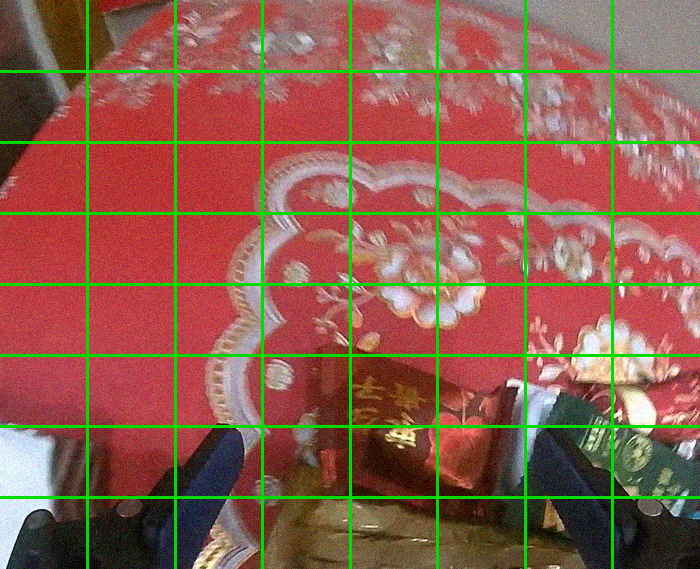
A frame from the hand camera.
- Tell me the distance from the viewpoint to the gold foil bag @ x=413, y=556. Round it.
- 0.08 m
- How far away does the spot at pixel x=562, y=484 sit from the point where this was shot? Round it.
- 0.08 m
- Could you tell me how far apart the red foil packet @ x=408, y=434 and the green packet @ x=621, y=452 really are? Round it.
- 0.08 m
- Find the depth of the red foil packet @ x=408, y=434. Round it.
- 0.10 m
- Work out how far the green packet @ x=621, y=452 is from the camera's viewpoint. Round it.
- 0.10 m
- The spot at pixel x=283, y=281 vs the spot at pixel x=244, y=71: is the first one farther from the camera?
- no
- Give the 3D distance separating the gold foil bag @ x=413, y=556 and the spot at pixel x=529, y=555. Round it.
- 0.04 m
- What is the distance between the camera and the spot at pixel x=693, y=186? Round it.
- 0.23 m
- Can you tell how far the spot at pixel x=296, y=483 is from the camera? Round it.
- 0.10 m
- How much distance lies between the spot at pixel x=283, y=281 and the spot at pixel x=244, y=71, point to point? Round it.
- 0.17 m
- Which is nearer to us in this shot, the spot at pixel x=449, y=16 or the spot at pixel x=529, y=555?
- the spot at pixel x=529, y=555
